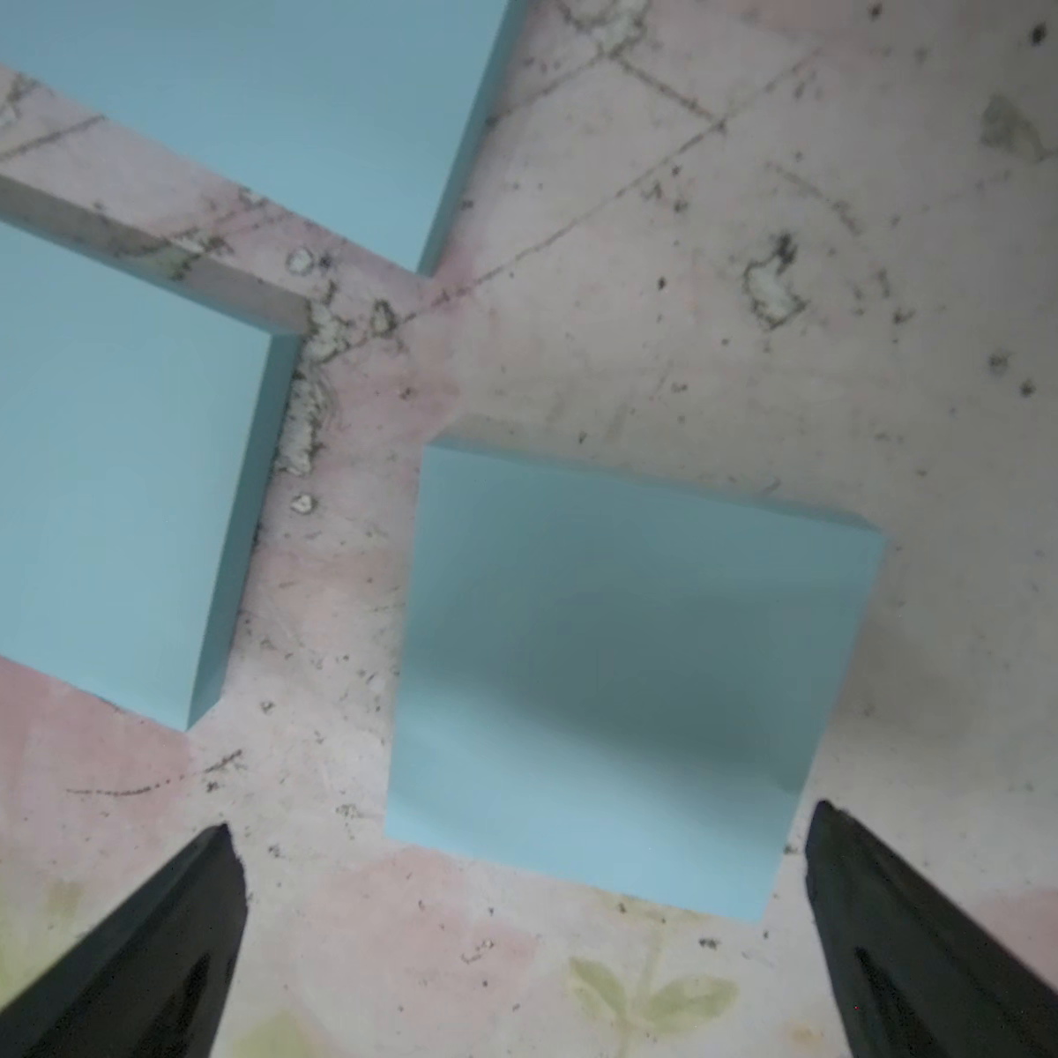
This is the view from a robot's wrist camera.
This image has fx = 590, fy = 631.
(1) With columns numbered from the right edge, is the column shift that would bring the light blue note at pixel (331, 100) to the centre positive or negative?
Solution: negative
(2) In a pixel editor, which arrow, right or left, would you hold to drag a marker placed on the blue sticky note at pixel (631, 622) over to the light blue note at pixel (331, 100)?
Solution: left
